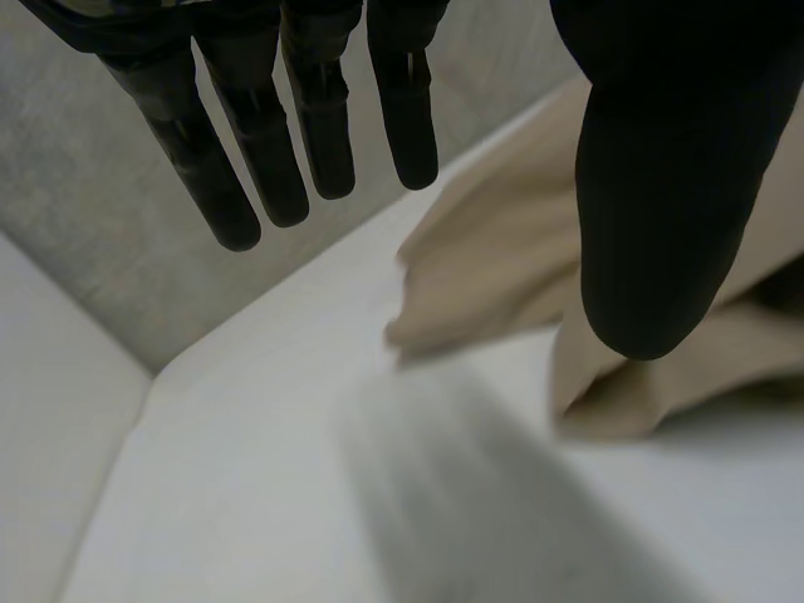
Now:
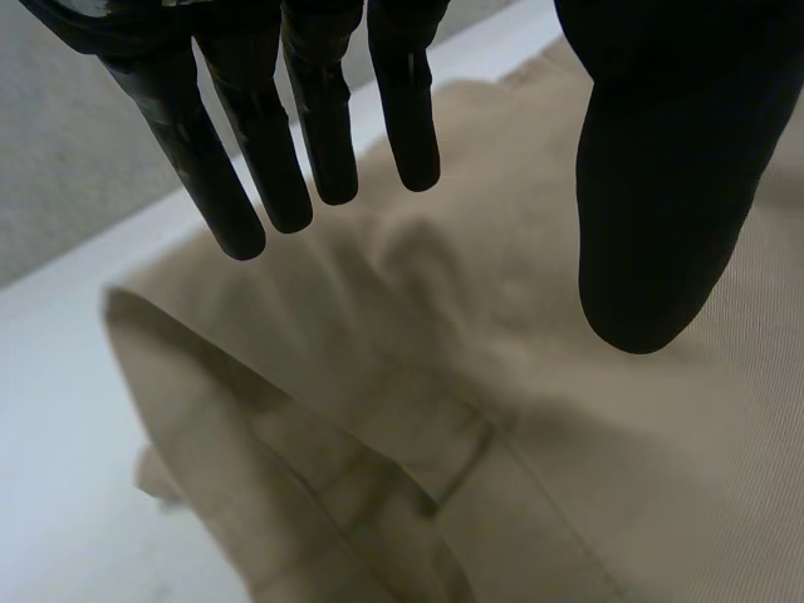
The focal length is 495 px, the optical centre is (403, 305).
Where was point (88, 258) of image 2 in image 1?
[339, 260]
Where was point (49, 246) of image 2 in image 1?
[303, 252]
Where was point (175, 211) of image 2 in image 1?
[411, 213]
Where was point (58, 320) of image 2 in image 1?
[334, 314]
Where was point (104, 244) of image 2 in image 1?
[350, 247]
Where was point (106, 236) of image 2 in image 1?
[349, 240]
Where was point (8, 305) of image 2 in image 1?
[280, 303]
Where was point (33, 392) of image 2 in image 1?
[337, 376]
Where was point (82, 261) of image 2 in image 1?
[335, 263]
